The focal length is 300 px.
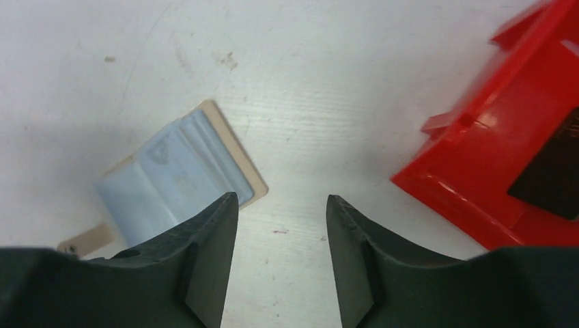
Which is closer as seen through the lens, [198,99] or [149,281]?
[149,281]

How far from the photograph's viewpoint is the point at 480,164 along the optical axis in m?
0.25

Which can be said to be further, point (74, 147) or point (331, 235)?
point (74, 147)

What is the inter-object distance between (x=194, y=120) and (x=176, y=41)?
80 millimetres

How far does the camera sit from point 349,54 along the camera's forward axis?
260 mm

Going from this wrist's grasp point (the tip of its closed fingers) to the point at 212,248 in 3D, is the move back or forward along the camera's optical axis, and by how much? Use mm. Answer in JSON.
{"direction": "back", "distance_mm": 54}

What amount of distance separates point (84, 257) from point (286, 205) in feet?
0.68

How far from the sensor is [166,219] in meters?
0.29

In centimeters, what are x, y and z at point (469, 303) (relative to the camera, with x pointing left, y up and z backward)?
(-2.5, -1.9, -3.9)

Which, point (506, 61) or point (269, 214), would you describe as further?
point (269, 214)

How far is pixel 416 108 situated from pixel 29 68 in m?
0.39

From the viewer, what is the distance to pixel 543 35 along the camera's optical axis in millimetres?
167

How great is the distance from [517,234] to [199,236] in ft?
0.86

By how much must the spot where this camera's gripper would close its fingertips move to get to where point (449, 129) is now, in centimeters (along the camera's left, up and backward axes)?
(-10.2, 3.9, -3.0)

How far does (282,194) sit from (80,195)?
0.22 metres

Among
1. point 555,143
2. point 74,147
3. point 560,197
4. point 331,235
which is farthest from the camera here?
point 74,147

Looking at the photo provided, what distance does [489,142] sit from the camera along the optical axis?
0.24 metres

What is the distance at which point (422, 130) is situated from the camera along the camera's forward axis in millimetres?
251

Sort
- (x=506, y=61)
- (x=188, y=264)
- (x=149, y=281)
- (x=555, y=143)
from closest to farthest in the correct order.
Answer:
(x=149, y=281) → (x=188, y=264) → (x=506, y=61) → (x=555, y=143)

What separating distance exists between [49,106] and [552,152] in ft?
1.54

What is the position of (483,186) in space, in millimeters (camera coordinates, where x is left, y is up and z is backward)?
(-166, -20, -248)

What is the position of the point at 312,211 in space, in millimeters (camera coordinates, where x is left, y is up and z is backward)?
(-23, -44, -274)

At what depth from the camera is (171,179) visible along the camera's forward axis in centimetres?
27.9

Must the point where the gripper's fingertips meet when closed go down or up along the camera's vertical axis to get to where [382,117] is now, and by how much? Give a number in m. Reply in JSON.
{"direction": "up", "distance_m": 0.058}

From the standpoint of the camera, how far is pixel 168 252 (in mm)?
74

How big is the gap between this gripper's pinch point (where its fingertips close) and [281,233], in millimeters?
139

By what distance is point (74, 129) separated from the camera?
12.05 inches
